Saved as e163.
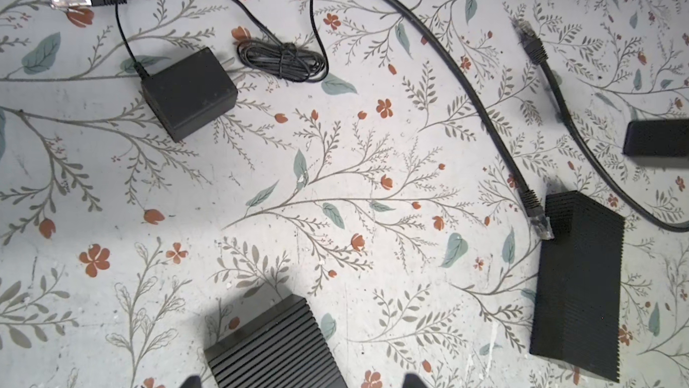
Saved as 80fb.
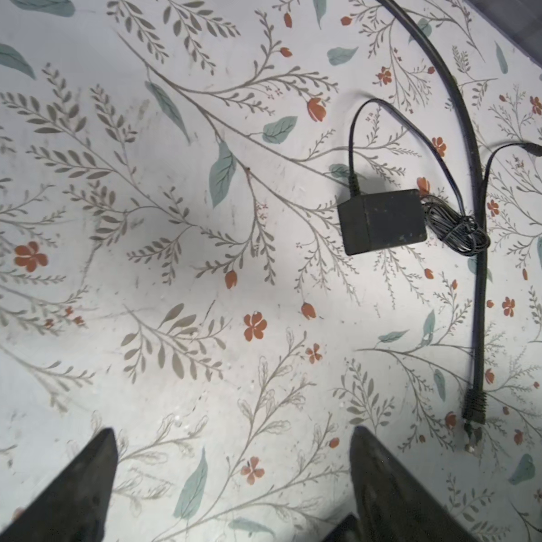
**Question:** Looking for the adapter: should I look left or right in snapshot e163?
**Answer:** Left.

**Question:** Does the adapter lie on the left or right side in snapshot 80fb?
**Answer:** Right.

